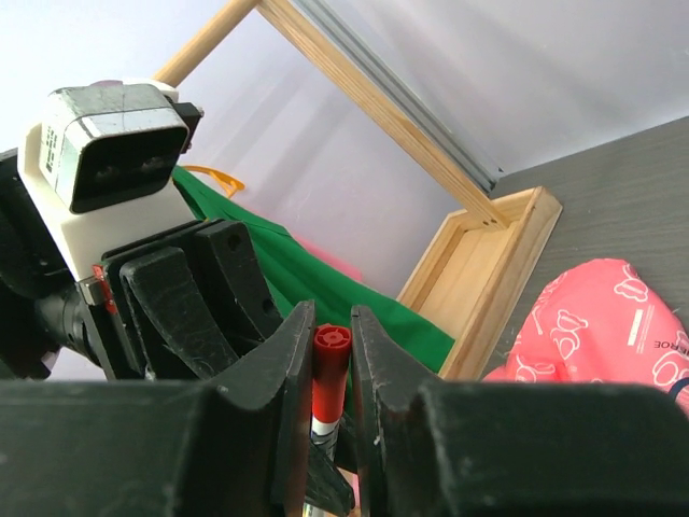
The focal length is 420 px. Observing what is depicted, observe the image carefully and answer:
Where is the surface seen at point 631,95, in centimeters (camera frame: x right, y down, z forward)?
(43.4, -24.9, 62.0)

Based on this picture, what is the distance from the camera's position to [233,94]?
76.4cm

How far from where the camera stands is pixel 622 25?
55.3 cm

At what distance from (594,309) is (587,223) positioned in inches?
7.34

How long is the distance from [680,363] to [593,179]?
350mm

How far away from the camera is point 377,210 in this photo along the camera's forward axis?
876mm

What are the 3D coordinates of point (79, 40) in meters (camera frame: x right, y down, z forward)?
(-0.414, -0.355, 0.667)

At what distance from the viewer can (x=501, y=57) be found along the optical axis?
68.6 cm

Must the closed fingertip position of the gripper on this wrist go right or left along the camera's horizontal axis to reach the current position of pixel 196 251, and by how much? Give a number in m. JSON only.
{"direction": "left", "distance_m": 0.059}

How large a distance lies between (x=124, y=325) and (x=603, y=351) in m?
0.414

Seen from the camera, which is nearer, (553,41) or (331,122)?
(553,41)

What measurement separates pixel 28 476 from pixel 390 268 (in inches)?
33.86

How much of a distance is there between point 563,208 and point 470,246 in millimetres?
179

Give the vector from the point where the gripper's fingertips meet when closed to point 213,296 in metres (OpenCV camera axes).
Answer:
(-0.051, -0.004, 0.032)

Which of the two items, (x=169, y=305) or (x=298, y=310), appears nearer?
(x=298, y=310)

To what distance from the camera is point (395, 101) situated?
34.69 inches

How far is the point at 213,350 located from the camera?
0.164 m

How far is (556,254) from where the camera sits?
1.893 feet

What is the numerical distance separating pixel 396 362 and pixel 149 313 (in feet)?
0.336

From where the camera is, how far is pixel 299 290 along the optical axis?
615 mm

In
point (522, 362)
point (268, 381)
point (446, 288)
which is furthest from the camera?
point (446, 288)

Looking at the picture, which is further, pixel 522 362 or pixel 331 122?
pixel 331 122

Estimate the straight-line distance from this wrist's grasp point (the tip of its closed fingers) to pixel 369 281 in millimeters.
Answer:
712

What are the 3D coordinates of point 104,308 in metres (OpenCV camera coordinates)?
(-0.089, 0.017, 0.159)

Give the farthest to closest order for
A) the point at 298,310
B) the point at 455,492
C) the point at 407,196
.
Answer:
the point at 407,196 > the point at 298,310 > the point at 455,492

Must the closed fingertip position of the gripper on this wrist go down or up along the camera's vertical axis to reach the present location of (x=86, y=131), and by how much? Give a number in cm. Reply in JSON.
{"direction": "up", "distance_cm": 6.0}

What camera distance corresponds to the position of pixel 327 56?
2.066ft
